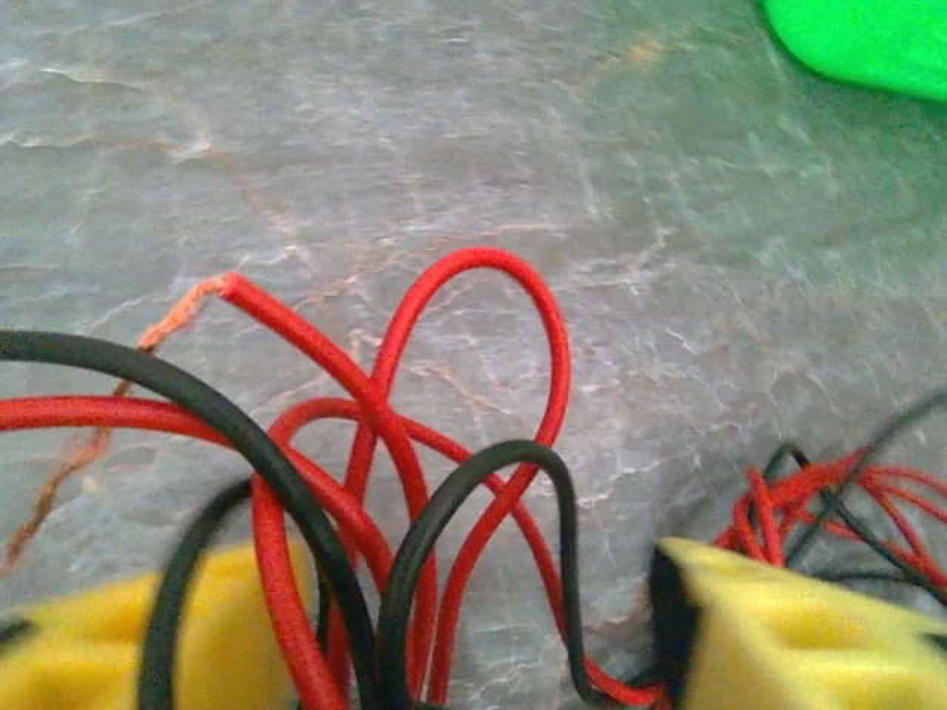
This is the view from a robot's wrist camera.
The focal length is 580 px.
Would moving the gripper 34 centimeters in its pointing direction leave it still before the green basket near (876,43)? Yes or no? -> No
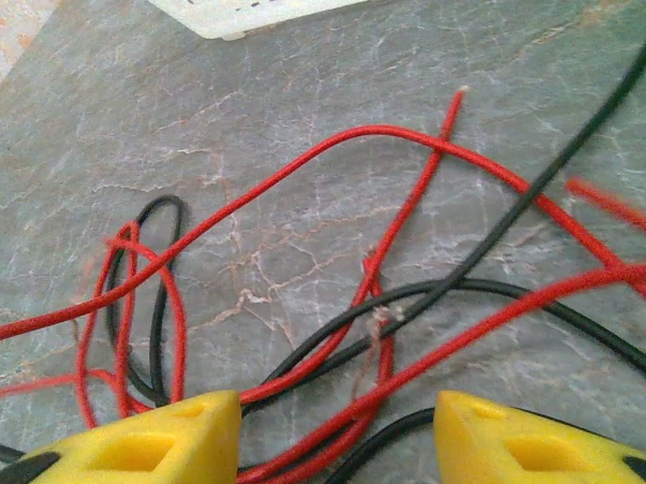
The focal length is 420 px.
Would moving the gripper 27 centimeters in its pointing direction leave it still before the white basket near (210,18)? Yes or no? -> No
